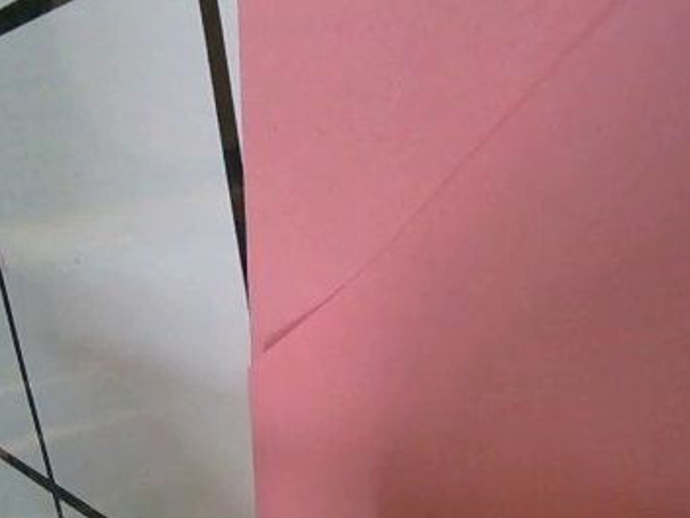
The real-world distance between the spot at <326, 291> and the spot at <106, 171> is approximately 5.3 centimeters.
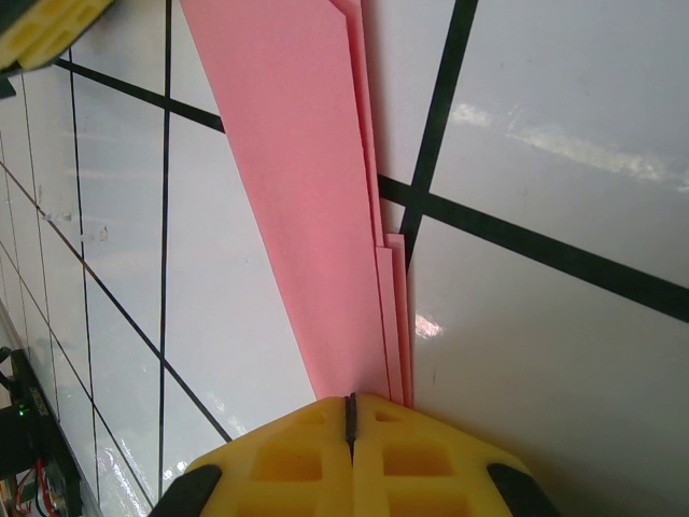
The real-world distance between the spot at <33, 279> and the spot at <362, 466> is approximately 38.6 centimeters.
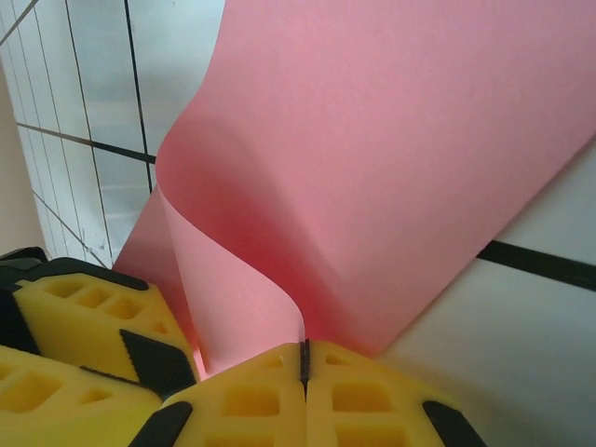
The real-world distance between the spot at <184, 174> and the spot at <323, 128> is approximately 5.3 centimeters.
